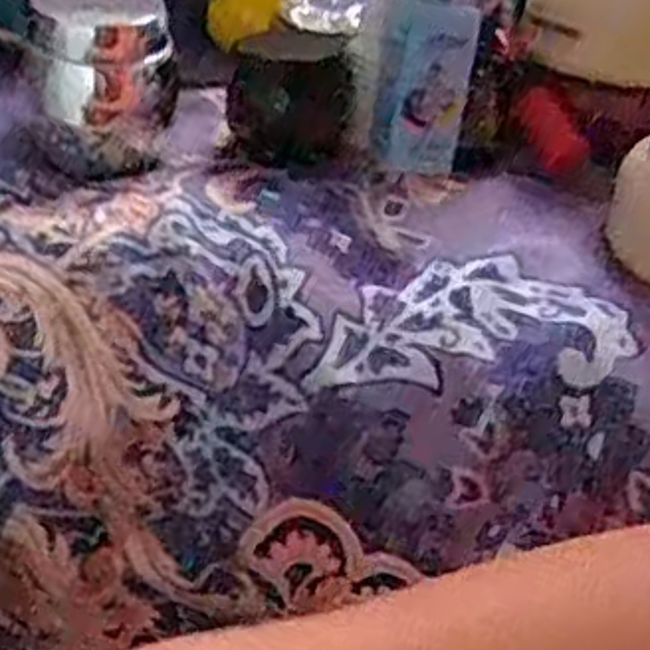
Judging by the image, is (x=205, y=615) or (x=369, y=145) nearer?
(x=205, y=615)

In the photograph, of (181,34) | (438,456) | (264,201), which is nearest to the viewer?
(438,456)

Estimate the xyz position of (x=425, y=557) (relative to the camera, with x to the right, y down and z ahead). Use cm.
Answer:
(3.8, 9.0, 45.8)

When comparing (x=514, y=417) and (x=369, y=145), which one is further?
(x=369, y=145)

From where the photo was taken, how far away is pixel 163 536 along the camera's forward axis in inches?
18.48

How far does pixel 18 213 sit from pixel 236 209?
88mm

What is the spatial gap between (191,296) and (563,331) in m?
0.14

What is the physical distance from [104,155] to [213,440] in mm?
142

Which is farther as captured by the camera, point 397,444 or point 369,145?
point 369,145

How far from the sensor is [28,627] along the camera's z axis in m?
0.50

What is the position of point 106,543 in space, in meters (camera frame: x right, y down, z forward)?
(-0.088, 0.088, 0.472)

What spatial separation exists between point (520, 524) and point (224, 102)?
242mm

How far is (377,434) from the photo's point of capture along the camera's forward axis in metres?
0.45

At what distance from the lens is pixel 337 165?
1.726ft

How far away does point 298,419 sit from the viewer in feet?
1.48

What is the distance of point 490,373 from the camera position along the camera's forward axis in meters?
0.45

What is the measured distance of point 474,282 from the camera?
477 millimetres

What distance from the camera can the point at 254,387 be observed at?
1.479ft

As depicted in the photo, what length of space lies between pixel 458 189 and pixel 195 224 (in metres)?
0.13

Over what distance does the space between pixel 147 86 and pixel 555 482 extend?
240mm

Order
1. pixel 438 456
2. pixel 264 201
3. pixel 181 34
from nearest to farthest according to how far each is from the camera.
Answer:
pixel 438 456 → pixel 264 201 → pixel 181 34

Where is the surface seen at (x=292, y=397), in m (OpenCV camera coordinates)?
(-0.012, 0.027, 0.450)

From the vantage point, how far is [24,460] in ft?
1.50
